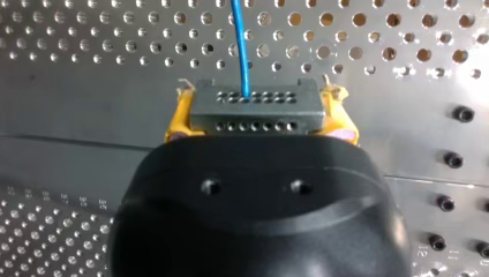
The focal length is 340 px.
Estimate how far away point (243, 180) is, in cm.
7.9
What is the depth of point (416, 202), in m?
0.24
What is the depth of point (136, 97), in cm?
26.9
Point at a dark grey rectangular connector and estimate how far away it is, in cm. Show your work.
Location: (283, 109)
Edges: (191, 107), (322, 106)
Apparent size = √((322 - 191)² + (107 - 106)²) = 131 px
Actual size ≈ 4.7 cm
Distance from the camera = focal length × actual size / apparent size = 340 × 4.7 / 131 = 12.2 cm
